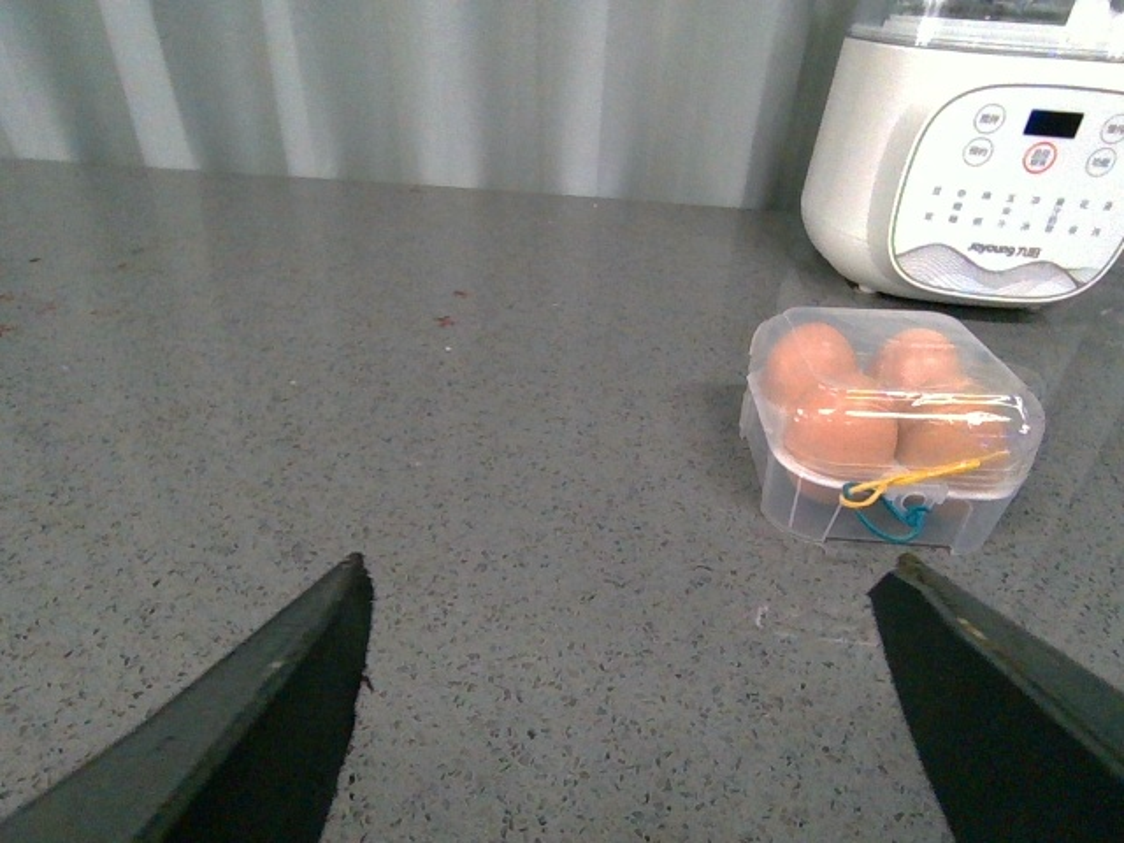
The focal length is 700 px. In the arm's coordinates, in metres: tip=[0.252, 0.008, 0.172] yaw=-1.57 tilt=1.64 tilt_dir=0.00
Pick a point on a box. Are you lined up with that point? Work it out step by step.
Box: pixel (894, 427)
Spot straight below the gripper: below the picture
Gap right in the picture ≈ 0.119 m
Gap up in the picture ≈ 0.154 m
Picture right, in the arm's axes = (cos(yaw), sin(yaw)) = (cos(-1.57), sin(-1.57)) = (0.001, -1.000)
Picture up, in the arm's axes = (-sin(yaw), cos(yaw)) = (1.000, 0.001)
Move = gap right × picture right + gap up × picture up = 0.119 × (0.001, -1.000) + 0.154 × (1.000, 0.001) = (0.154, -0.119) m
New position = tip + move = (0.252, 0.008) + (0.154, -0.119) = (0.406, -0.111) m
Length of the move = √(0.154² + (-0.119)²) = 0.195 m
Lined up (within 0.02 m)? 0.195 ≥ 0.02, so no
